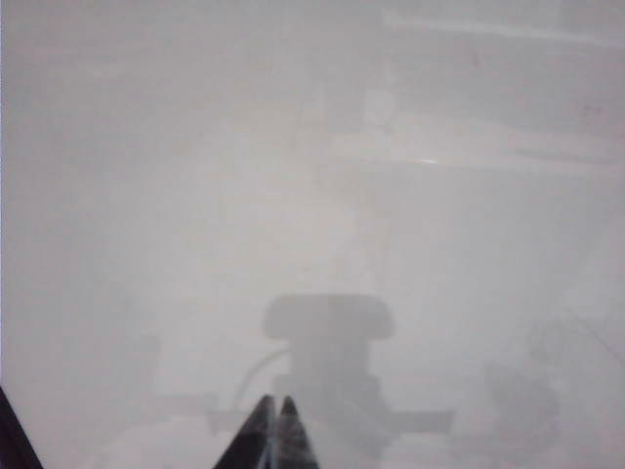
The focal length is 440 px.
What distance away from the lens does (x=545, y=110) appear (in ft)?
0.695

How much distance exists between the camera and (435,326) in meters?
0.251

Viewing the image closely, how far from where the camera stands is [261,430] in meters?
0.082

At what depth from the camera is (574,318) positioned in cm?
25.4

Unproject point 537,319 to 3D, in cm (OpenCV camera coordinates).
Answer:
(12.3, 4.8, 25.3)

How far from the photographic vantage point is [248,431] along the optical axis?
0.083 m

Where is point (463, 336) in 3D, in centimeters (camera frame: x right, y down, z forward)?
(8.2, 5.8, 25.4)

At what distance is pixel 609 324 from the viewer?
25.9 cm

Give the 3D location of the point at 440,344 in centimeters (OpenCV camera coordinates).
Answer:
(6.9, 6.3, 25.5)

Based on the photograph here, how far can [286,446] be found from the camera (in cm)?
7.8

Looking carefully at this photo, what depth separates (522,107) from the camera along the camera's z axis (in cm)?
21.1

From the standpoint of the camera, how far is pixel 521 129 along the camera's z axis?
215 millimetres
